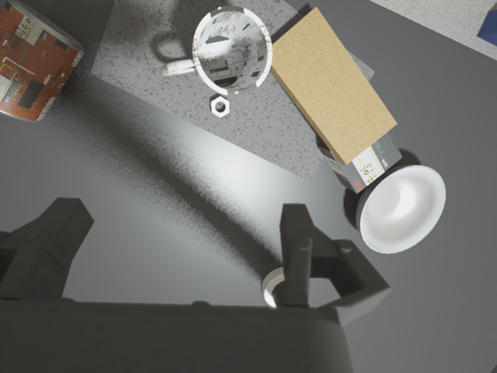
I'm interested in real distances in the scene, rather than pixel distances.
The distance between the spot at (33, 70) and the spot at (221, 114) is 22.1 centimeters.
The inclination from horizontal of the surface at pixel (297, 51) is 15°.
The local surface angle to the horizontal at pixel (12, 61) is 4°.
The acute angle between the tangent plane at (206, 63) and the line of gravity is 90°.
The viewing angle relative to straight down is 25°.
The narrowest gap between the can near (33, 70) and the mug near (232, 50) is 9.3 centimeters.
